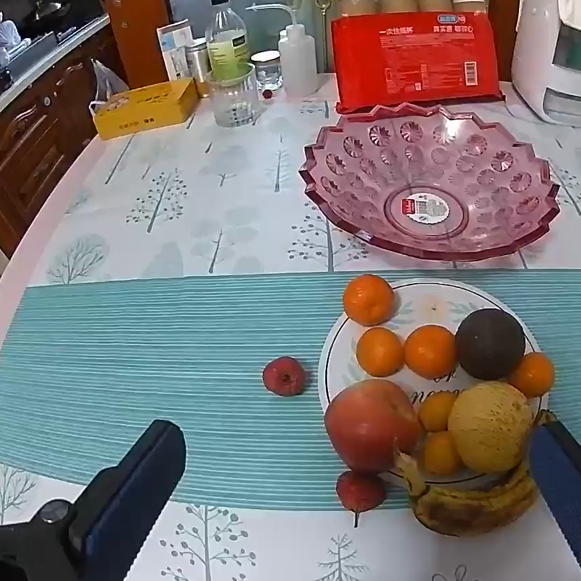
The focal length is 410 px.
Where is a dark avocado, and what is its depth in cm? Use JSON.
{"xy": [489, 339], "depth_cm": 29.3}
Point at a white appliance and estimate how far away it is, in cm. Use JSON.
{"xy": [579, 77], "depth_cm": 50.0}
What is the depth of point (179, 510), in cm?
27.8
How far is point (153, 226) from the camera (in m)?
0.46
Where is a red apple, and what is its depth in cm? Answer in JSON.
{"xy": [371, 423], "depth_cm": 26.3}
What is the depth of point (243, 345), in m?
0.36
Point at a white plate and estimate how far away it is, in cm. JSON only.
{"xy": [430, 300], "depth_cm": 39.0}
